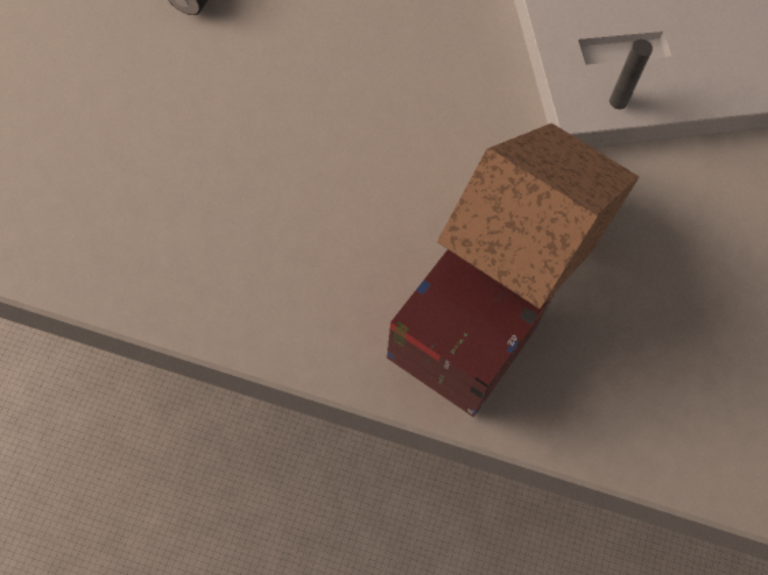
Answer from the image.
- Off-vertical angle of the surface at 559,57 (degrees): 90
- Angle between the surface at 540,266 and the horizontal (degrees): 48
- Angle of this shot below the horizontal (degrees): 65
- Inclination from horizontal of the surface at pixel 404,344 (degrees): 90
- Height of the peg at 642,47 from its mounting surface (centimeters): 4.1
